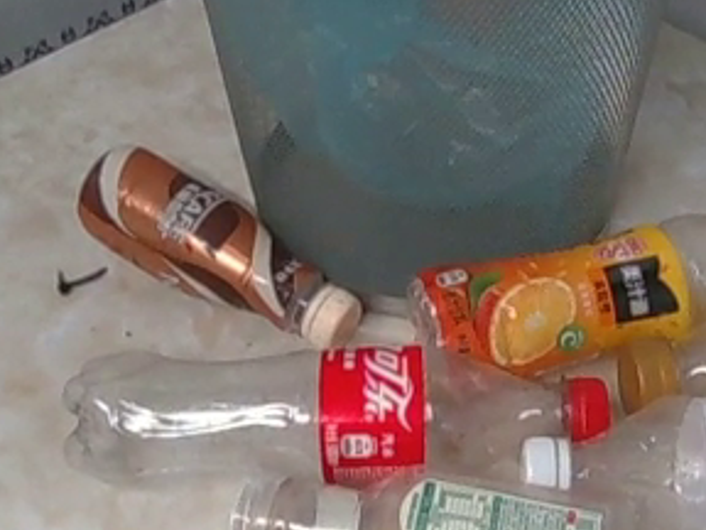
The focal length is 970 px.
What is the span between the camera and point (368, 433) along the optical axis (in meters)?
0.407

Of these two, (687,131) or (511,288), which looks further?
(687,131)

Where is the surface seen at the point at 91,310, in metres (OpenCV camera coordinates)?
(-0.146, 0.026, 0.539)

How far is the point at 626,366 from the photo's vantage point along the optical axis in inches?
17.59

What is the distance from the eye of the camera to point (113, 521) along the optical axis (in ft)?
1.450

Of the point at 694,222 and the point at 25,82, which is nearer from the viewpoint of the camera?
the point at 694,222

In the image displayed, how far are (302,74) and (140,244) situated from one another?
15.4 centimetres

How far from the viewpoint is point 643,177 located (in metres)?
0.591

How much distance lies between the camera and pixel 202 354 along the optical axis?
511 mm

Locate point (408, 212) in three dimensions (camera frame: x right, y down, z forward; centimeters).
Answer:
(2.6, -2.4, 45.4)

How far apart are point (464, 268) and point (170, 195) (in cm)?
16.2

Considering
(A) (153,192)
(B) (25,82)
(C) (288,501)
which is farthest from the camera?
(B) (25,82)

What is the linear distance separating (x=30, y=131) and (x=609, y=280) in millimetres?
408

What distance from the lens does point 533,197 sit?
46.1 cm

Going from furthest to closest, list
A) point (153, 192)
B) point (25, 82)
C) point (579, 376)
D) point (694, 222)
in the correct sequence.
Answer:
point (25, 82), point (153, 192), point (694, 222), point (579, 376)

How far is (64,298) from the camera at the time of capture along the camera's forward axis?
547 millimetres

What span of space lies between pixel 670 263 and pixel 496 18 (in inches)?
6.18

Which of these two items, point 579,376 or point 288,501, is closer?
point 288,501

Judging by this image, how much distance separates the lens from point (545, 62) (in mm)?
404

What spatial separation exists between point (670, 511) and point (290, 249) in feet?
0.785

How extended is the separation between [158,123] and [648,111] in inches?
12.76

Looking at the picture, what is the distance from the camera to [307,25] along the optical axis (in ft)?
1.282

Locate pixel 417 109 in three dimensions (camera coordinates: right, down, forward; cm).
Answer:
(2.7, -6.4, 40.7)
